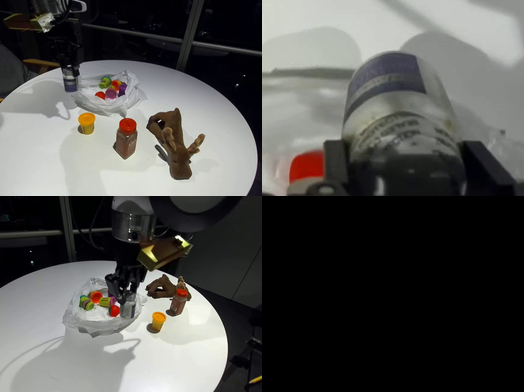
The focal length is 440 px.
How far back from the lens is the bottle seen at [398, 95], in cm? Return JSON.
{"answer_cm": 16.3}
What's the range from the camera to point [458, 23], in cm? Return JSON.
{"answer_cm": 30.3}
Say which is nearer to the lens: point [521, 2] or point [365, 138]. Return JSON.
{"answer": "point [365, 138]"}
From the camera, how far is point [394, 8], in cm? Return JSON.
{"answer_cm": 29.7}
Please compute the straight-line distance between point [515, 100] and the bottle seen at [398, 95]. In cm, please. Return JSON.
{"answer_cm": 18.3}
In this picture, how far from the camera is point [470, 44], in cm? Return JSON.
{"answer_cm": 31.0}
What is the depth value of point [515, 100], in cm? Return JSON.
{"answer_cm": 32.7}
Tell me the distance from the viewpoint to point [343, 56]. In cm, please. Return JSON.
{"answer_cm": 30.8}
